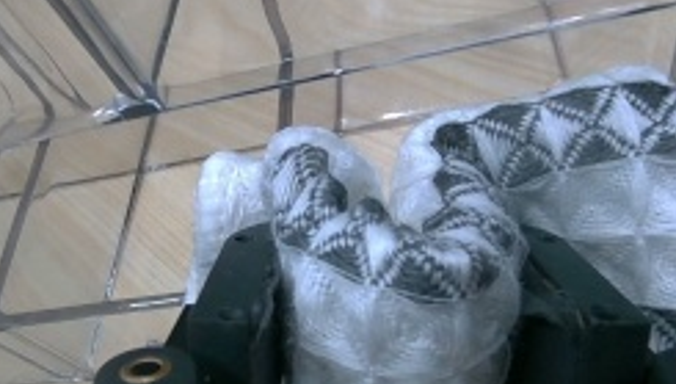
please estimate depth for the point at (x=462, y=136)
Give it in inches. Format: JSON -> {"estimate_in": 3.3}
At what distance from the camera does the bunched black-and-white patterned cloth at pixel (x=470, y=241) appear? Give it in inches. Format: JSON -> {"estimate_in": 2.7}
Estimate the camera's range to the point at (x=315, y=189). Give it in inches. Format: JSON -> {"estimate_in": 3.1}
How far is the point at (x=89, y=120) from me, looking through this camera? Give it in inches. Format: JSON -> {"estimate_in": 10.3}
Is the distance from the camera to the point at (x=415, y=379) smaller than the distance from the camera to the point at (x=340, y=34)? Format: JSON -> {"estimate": true}
